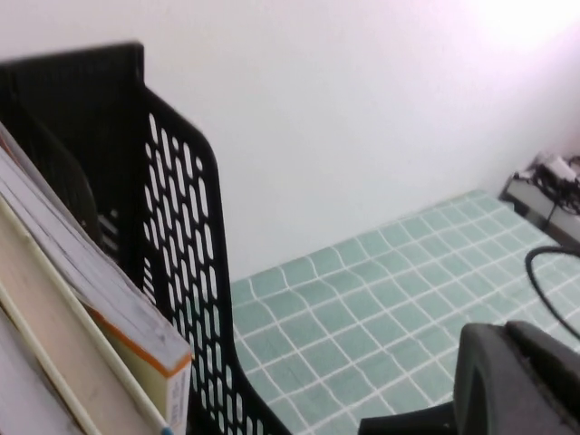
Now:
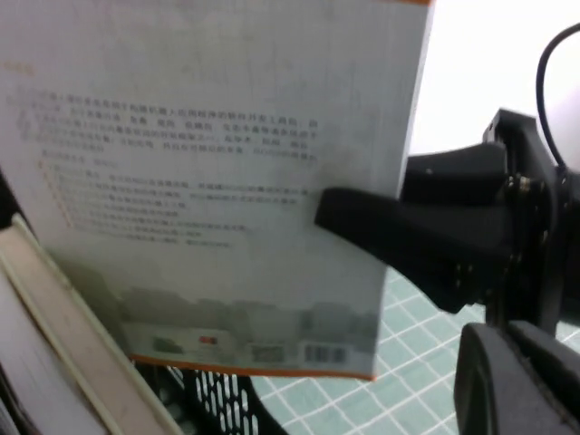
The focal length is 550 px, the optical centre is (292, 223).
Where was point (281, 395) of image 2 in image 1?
[266, 370]
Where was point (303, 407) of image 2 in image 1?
[289, 384]
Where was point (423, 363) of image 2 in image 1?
[415, 341]
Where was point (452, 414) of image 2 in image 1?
[446, 396]
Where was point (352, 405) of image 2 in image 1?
[341, 383]
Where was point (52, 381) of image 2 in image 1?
[1, 358]
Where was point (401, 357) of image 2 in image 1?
[393, 334]
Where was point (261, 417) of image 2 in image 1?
[246, 396]
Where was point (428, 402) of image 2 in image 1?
[419, 383]
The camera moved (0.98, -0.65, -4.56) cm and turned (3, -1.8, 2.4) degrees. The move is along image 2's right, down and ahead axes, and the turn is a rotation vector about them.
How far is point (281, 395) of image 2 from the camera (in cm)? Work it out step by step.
In image 1: (266, 370)
Lens distortion: small
Corrected for the turn = (266, 370) rotated by (-3, 1.8, -2.4) degrees = (290, 402)
Disparity in x = 290 - 281 = 9 px, too small to triangulate
Depth: about 60.4 cm
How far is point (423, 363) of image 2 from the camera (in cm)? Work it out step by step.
In image 1: (415, 341)
Lens distortion: small
Corrected for the turn = (415, 341) rotated by (-3, 1.8, -2.4) degrees = (441, 367)
Disparity in x = 441 - 423 = 18 px
Pixels from centre = 441 - 292 = 149 px
Depth = (focal length * move right - pixels from centre * move ahead) / disparity = (550 * 0.98 - 149 * (-4.56)) / 18 = (539 - (-679.44)) / 18 = 1218.44 / 18 = 67.7 cm
